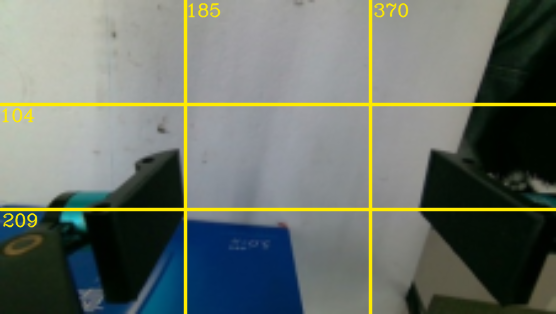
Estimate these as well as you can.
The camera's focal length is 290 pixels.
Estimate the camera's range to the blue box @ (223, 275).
Roughly 196 millimetres from the viewpoint.
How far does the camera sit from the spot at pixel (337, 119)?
Maybe 240 millimetres.
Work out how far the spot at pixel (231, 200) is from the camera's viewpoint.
Its depth is about 257 millimetres.
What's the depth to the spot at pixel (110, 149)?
Depth: 234 millimetres.
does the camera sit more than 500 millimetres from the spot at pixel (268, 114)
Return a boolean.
false
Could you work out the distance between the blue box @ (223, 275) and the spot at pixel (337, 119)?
I get 150 millimetres.
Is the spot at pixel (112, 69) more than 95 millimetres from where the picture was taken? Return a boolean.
true
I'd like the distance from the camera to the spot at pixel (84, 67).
It's 213 millimetres away.
